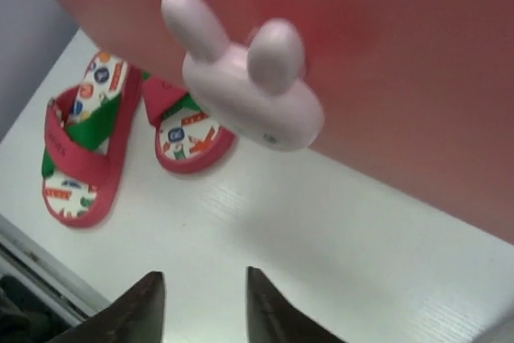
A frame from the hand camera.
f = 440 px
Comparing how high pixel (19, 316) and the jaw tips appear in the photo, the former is lower.
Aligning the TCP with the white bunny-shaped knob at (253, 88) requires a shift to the right.
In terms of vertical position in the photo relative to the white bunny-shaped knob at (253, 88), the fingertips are further down.
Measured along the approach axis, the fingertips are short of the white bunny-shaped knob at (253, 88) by 4 centimetres.
